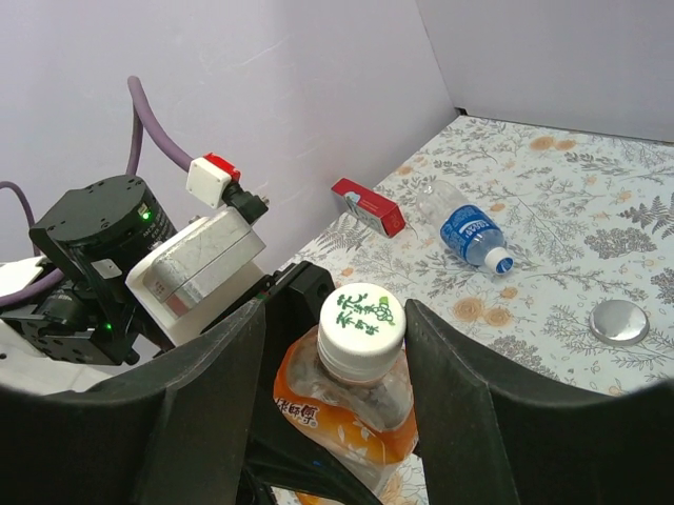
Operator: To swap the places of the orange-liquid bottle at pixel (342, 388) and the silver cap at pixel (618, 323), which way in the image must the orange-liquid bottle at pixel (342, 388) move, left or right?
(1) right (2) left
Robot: (1)
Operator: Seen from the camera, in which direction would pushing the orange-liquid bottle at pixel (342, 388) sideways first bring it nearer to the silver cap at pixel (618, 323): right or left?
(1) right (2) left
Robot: (1)
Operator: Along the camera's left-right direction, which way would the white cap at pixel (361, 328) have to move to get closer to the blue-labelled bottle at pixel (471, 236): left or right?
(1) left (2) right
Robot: (2)
